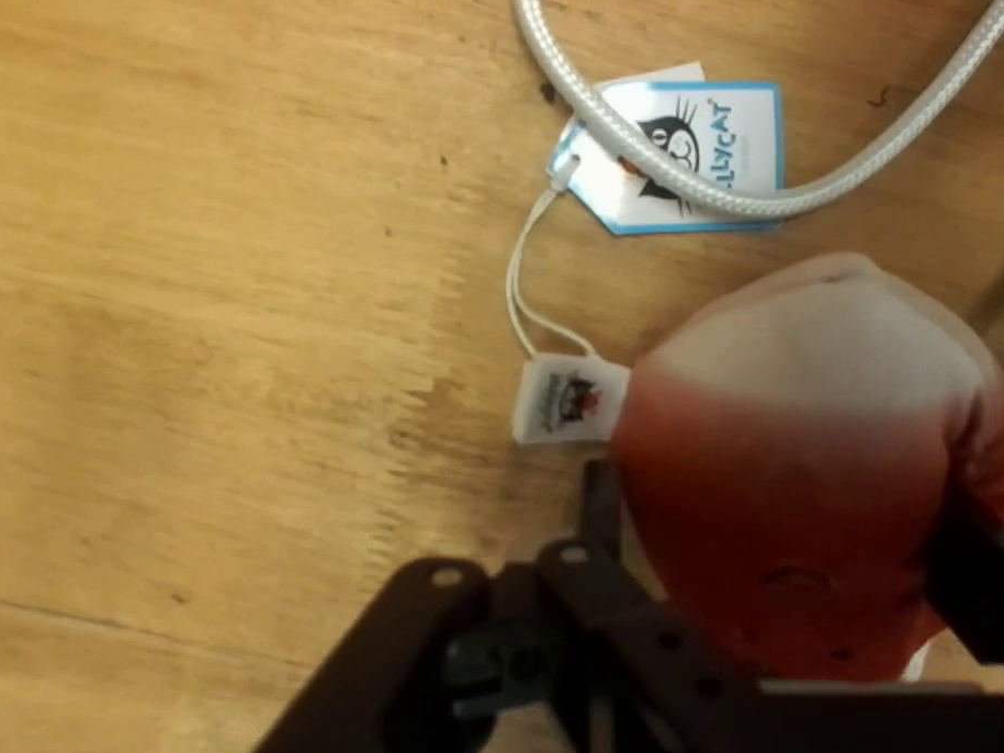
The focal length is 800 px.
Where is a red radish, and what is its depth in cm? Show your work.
Position in the image: (823, 400)
Opposite edges: (675, 333), (920, 554)
Size in pixels = √((920 − 675)² + (554 − 333)²) = 330 px
True size ≈ 6.0 cm
Depth = focal length × true size ÷ size in pixels = 800 × 6.0 ÷ 330 = 14.5 cm
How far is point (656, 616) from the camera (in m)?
0.100
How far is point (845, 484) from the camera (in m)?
0.143
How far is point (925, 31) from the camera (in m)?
0.185
